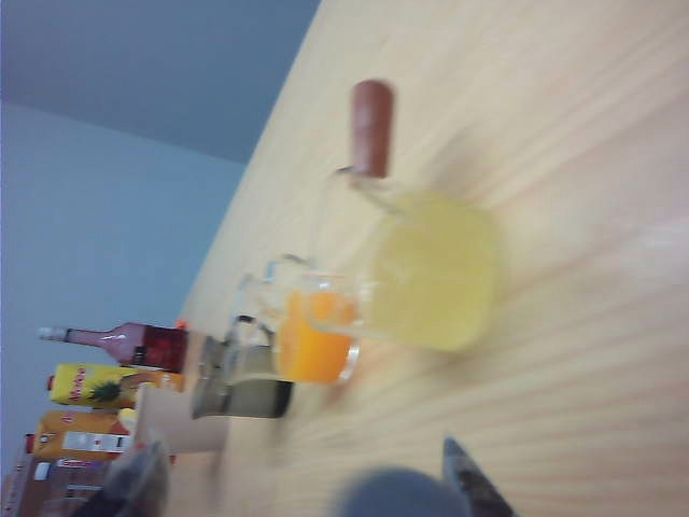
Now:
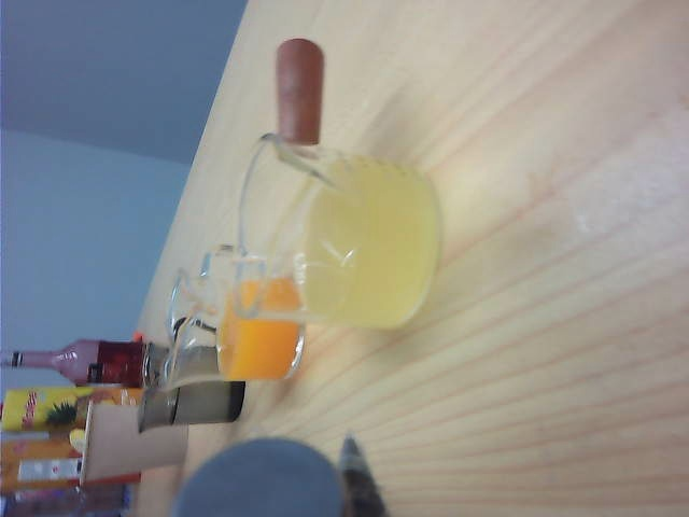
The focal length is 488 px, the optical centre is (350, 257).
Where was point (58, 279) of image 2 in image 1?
[109, 263]
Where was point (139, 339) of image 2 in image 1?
[181, 327]
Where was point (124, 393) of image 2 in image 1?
[165, 377]
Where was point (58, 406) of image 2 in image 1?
[104, 383]
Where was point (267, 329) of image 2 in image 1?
[323, 336]
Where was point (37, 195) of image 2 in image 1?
[94, 181]
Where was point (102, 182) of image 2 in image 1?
[155, 173]
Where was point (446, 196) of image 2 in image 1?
[509, 234]
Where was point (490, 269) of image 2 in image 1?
[548, 309]
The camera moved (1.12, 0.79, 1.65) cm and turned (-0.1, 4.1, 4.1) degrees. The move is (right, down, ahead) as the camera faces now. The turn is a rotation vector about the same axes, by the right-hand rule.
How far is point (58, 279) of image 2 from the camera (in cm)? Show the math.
In image 1: (109, 263)
Lens distortion: small
With the camera's turn undone = (109, 263) rotated by (0.1, -4.1, -4.1) degrees = (65, 282)
Shift in x = 65 - 58 = 7 px, too small to triangulate
Estimated depth ≈ 181.5 cm
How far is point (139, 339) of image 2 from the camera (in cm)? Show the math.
In image 1: (181, 327)
Lens distortion: small
With the camera's turn undone = (181, 327) rotated by (0.1, -4.1, -4.1) degrees = (147, 342)
Shift in x = 147 - 139 = 8 px, too small to triangulate
Estimated depth ≈ 118.9 cm
